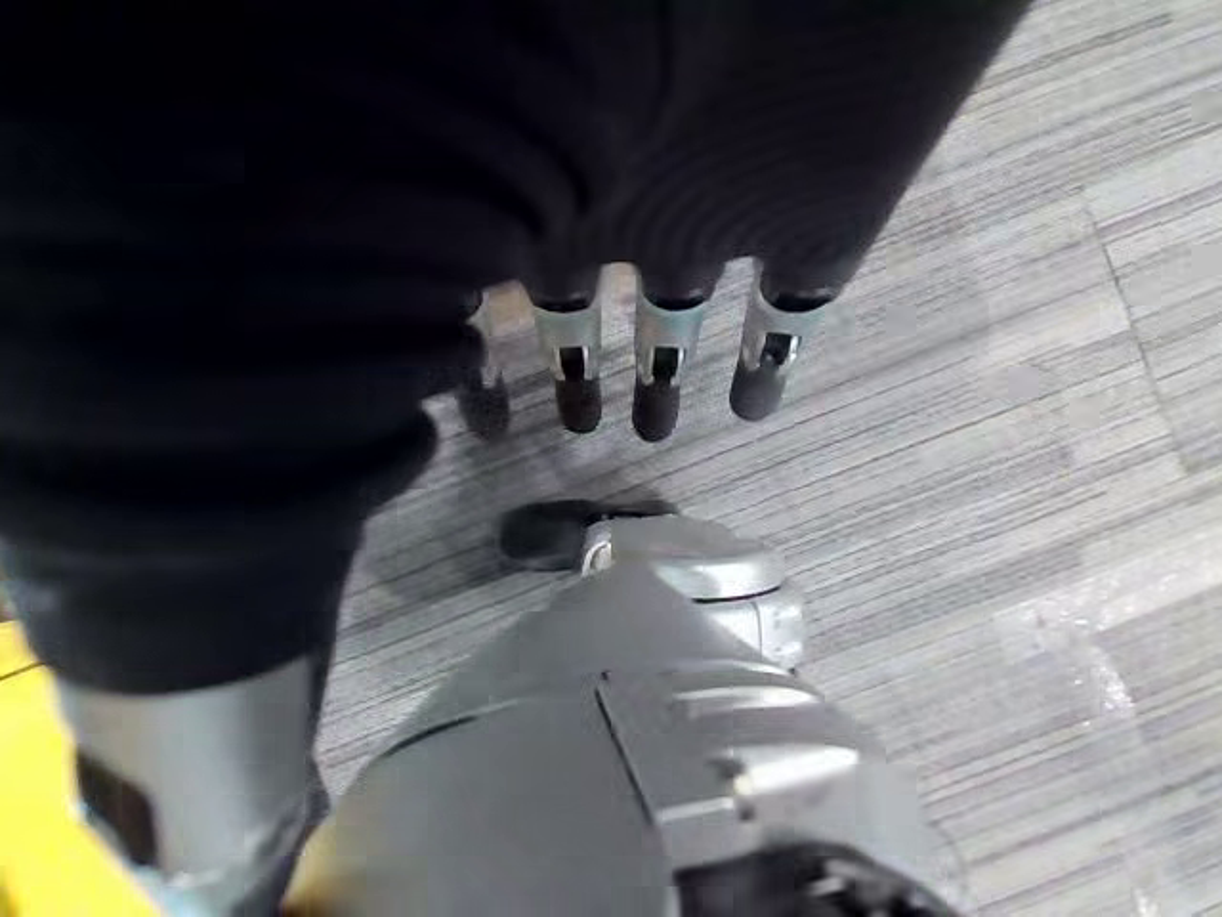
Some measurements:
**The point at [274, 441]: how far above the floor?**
50.5 cm

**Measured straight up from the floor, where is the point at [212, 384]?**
51.3 cm

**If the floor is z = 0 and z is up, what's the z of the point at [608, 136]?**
52.8 cm

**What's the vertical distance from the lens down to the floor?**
59.0 cm

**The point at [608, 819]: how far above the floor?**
47.5 cm

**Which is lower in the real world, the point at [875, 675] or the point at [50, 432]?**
the point at [875, 675]

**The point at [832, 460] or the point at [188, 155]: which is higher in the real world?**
the point at [188, 155]

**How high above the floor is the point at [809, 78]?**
53.1 cm

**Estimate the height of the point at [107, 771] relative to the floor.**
48.3 cm

